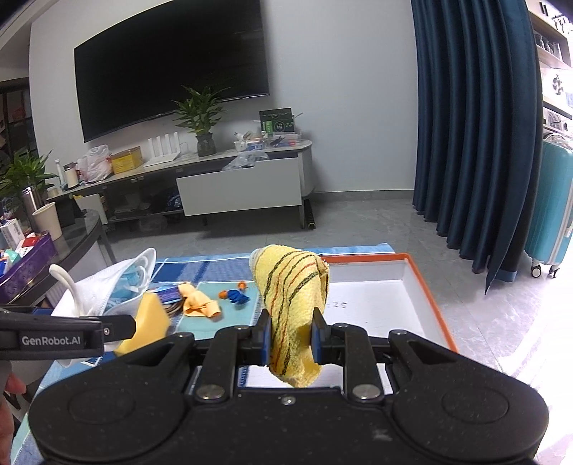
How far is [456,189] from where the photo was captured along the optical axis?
1072 millimetres

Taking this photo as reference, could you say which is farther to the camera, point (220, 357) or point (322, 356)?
point (322, 356)

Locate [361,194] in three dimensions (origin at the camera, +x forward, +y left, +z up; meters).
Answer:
(1.678, -0.477, 0.373)

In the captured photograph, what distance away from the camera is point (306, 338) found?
0.115 m

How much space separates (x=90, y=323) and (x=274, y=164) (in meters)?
1.116

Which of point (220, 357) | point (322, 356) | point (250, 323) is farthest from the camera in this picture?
point (250, 323)

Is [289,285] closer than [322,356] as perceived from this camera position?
No

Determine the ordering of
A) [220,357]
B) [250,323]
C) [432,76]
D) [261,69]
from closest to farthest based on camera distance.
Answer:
[220,357] < [250,323] < [432,76] < [261,69]

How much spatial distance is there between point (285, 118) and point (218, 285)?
1.232 m

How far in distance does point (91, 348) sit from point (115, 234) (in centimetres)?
191.6

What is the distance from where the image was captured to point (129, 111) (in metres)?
1.334

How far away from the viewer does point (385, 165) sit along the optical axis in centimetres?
156.9

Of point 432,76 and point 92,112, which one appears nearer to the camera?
point 432,76

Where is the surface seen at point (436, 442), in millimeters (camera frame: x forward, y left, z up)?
(36, -28, -37)

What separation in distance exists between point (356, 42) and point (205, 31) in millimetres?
881

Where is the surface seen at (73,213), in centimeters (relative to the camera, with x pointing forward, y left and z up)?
(68.7, 74.1, 13.2)

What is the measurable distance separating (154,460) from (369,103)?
1.688 metres

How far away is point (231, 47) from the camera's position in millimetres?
1154

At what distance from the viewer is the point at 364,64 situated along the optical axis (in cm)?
122.9

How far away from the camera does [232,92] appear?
51.19 inches

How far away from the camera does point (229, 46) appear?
1.149 meters

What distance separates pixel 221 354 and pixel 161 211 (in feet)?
5.115

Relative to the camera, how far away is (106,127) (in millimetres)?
1384
